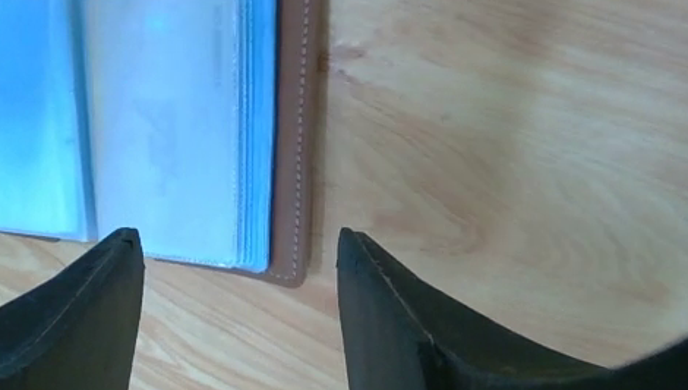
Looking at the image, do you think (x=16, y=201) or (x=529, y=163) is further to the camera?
(x=16, y=201)

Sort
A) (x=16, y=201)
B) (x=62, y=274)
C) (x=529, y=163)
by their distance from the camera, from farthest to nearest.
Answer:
1. (x=16, y=201)
2. (x=529, y=163)
3. (x=62, y=274)

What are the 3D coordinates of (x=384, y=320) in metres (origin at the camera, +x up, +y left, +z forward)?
(-0.019, -0.006, 0.100)

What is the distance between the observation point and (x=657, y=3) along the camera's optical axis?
0.169 m

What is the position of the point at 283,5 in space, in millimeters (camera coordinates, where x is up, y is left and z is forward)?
(57, 19, 187)

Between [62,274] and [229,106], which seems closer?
[62,274]

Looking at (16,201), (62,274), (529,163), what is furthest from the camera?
(16,201)

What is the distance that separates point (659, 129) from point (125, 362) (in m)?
0.145

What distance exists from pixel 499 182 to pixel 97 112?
0.130m

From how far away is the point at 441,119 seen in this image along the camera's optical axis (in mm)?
189

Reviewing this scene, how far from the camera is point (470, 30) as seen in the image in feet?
0.592

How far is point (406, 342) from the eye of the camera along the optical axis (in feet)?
0.287

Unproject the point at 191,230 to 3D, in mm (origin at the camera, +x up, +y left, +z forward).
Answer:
(-12, 51, 206)

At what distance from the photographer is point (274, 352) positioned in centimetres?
22.6

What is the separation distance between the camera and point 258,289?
0.220 m

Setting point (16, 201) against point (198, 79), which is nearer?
point (198, 79)

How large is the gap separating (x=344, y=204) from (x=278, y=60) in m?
0.050

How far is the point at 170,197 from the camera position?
8.04 inches

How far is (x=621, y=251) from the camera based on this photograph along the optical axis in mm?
188

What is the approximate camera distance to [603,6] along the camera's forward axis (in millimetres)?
172

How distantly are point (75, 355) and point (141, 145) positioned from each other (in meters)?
0.124

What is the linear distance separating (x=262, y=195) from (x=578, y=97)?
94 mm

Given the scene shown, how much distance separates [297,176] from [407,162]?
0.110 ft
